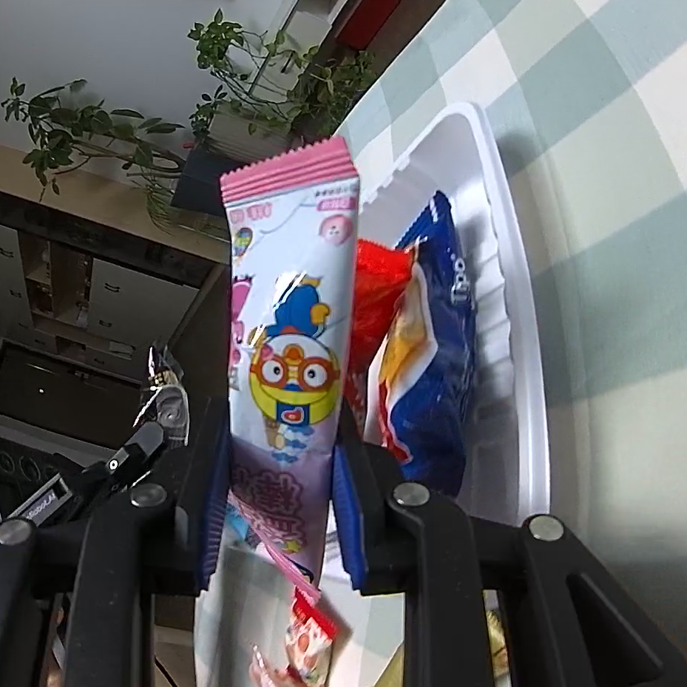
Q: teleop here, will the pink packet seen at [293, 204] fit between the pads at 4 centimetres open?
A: Yes.
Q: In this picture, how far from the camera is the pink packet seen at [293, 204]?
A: 10.3 centimetres.
